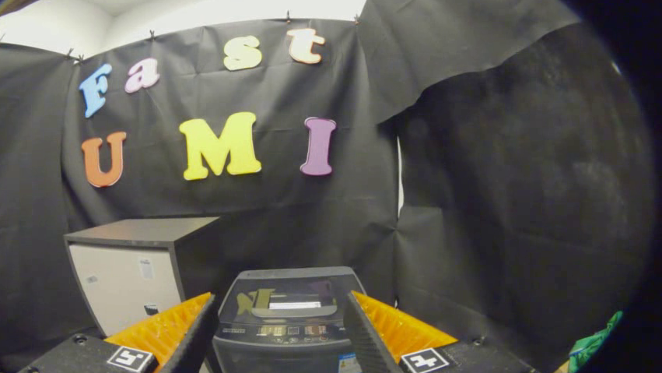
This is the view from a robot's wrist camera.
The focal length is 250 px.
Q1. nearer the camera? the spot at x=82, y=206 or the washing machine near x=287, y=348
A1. the washing machine near x=287, y=348

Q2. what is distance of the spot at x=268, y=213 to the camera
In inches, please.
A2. ~42.7 in

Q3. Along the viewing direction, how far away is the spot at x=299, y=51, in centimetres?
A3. ~105.6 cm

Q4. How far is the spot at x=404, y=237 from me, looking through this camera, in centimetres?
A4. ~100.5 cm

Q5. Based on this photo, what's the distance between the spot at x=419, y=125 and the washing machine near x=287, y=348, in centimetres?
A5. ~89.6 cm

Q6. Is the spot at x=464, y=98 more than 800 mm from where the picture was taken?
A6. no

